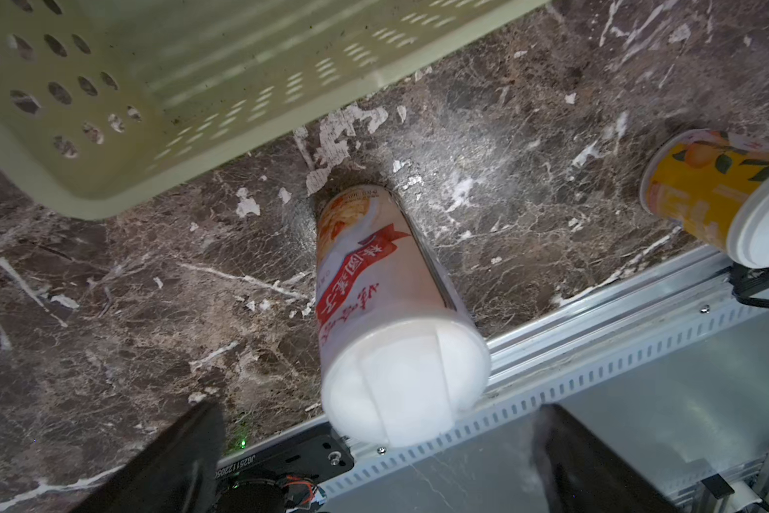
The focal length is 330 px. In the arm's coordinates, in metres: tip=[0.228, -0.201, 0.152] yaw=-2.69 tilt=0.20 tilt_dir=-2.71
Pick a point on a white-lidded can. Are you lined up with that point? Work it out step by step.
White-lidded can: at (403, 347)
Spot straight below the gripper: (365, 359)
Offset right in the image: about 0.013 m
Offset up in the image: about 0.004 m
Image right, in the arm's axes = (cos(yaw), sin(yaw)) = (cos(-2.69), sin(-2.69)) = (-0.900, -0.436)
Image up, in the arm's axes = (-sin(yaw), cos(yaw)) = (0.436, -0.900)
Move = offset right * image right + offset up * image up = 0.013 * (-0.900, -0.436) + 0.004 * (0.436, -0.900) = (-0.010, -0.009) m
Goal = tip + move = (0.228, -0.201) + (-0.010, -0.009) = (0.218, -0.210) m
Length of the move = sqrt((-0.010)^2 + (-0.009)^2) = 0.013 m
Lined up (within 0.02 m)? 0.013 < 0.02, so yes
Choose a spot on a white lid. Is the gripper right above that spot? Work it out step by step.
White lid: at (406, 380)
Spot straight below the gripper: (365, 359)
Offset right in the image: about 0.014 m
Offset up in the image: about -0.010 m
Image right, in the arm's axes = (cos(yaw), sin(yaw)) = (cos(-2.69), sin(-2.69)) = (-0.900, -0.436)
Image up, in the arm's axes = (-sin(yaw), cos(yaw)) = (0.436, -0.900)
Move = offset right * image right + offset up * image up = 0.014 * (-0.900, -0.436) + (-0.010) * (0.436, -0.900) = (-0.017, 0.003) m
Goal = tip + move = (0.228, -0.201) + (-0.017, 0.003) = (0.211, -0.198) m
Length of the move = sqrt((-0.017)^2 + 0.003^2) = 0.017 m
Lined up (within 0.02 m)? 0.017 < 0.02, so yes
